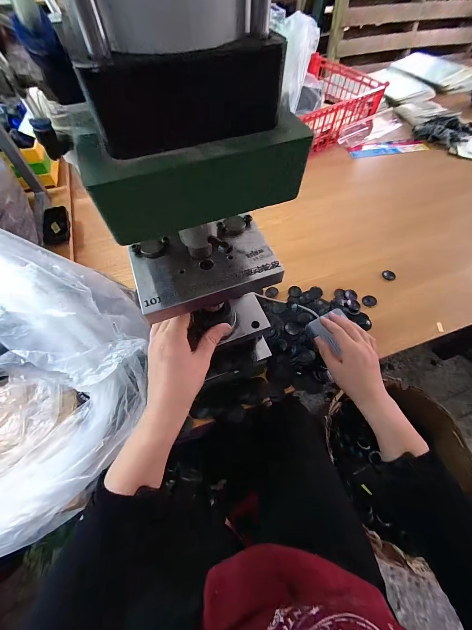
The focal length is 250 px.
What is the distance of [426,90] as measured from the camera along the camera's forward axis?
977mm

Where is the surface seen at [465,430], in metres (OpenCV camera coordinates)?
(0.931, 0.470, 1.012)

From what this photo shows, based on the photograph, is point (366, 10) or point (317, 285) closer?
point (317, 285)

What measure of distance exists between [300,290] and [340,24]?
192.6 cm

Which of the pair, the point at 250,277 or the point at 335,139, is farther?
the point at 335,139

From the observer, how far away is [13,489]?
1.124 feet

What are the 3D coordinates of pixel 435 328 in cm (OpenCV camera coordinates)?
(42.1, 2.9, 52.5)

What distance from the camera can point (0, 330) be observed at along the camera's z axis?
0.289 meters

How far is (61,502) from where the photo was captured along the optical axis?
0.336 metres

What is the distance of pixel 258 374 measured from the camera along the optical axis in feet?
1.525

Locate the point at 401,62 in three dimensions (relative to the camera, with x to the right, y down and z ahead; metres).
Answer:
(0.756, -1.148, 1.135)

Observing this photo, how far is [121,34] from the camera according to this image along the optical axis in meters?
0.096

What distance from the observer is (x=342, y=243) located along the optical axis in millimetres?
646

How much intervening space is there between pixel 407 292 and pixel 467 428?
859 millimetres

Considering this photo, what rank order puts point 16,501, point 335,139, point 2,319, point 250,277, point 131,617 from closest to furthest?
point 250,277
point 2,319
point 16,501
point 131,617
point 335,139

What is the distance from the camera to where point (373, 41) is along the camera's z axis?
1.551 meters

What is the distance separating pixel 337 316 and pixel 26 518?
0.534 meters

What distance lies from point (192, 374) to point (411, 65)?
1.658 m

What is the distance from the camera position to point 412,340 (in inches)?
20.04

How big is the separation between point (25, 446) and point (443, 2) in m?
2.847

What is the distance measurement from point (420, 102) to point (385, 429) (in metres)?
1.292

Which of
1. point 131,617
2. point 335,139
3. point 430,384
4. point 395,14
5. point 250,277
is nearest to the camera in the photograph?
point 250,277

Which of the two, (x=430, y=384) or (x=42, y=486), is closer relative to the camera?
(x=42, y=486)
